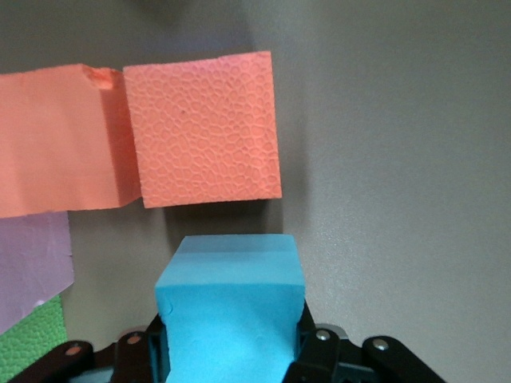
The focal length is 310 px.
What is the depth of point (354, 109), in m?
0.18
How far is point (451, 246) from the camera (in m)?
0.20
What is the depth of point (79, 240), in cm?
20.2
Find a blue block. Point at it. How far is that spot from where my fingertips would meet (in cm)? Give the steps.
Where the fingertips would meet: at (237, 305), depth ~ 16.4 cm
Blue block: at (231, 290), depth ~ 11.8 cm
Ahead = object depth - fingertip depth = 11.8 - 16.4 = -4.6 cm
Right of the fingertips ~ 0.1 cm
Down from the fingertips ~ -2.2 cm
Straight-line distance = sqrt(ahead**2 + right**2 + down**2) = sqrt((-4.6)**2 + 0.1**2 + (-2.2)**2) = 5.1 cm
